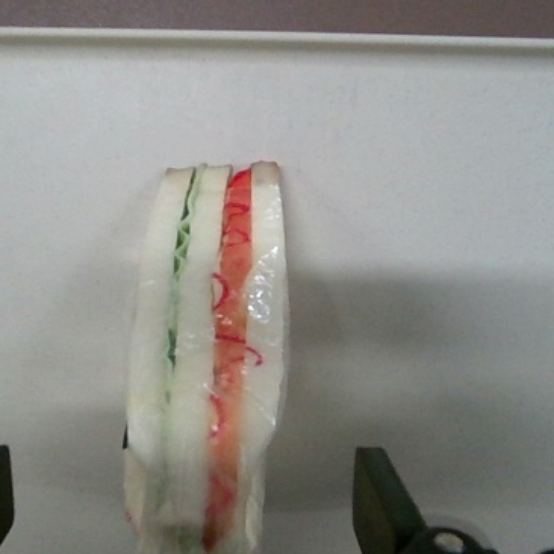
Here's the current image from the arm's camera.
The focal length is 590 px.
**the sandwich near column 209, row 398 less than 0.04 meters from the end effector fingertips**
yes

